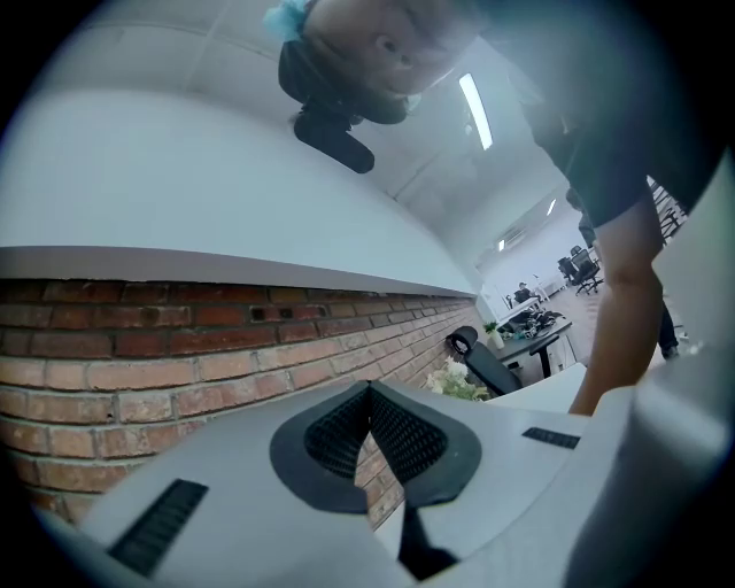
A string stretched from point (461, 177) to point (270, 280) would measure 323 centimeters.
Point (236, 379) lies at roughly 29 centimeters from the camera.
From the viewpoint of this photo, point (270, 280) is 39 centimeters away.
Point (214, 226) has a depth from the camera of 28 centimeters.
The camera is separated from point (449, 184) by 241 centimeters.
